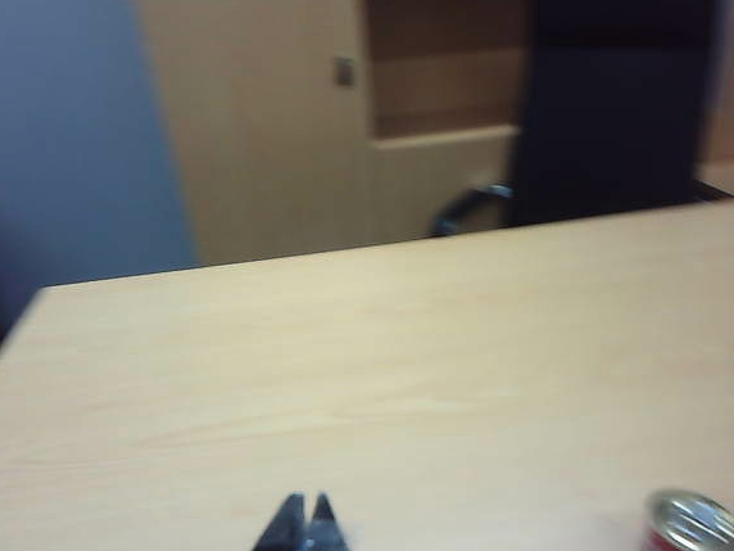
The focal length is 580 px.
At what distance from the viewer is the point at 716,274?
831 millimetres

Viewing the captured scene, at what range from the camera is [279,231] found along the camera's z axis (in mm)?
1586

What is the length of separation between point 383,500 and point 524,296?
40.4 centimetres

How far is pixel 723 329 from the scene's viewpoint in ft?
2.297

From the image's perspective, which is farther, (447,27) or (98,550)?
(447,27)

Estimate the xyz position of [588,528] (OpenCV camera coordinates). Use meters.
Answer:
(0.172, 0.197, 0.454)

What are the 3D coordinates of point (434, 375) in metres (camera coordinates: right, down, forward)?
(0.074, 0.111, 0.642)

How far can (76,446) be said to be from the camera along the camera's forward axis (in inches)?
22.34

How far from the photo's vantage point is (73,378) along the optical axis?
672 mm

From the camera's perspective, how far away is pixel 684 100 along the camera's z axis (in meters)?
1.172

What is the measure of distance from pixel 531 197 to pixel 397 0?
72.6 cm

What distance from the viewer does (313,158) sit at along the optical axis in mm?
1522

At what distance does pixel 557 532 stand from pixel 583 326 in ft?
1.059

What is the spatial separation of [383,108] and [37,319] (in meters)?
1.234

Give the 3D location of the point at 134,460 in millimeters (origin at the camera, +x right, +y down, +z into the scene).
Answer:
(-218, 173, 545)

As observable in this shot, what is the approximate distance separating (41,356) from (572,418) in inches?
24.45

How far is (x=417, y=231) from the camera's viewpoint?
1652mm

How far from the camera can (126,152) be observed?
182.4cm

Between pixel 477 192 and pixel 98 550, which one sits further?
pixel 477 192

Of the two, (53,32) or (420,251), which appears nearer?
(420,251)

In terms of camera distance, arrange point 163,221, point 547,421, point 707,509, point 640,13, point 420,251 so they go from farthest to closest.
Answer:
point 163,221
point 640,13
point 420,251
point 547,421
point 707,509

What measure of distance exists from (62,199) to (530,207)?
4.679 feet

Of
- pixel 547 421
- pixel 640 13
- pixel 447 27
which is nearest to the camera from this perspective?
pixel 547 421
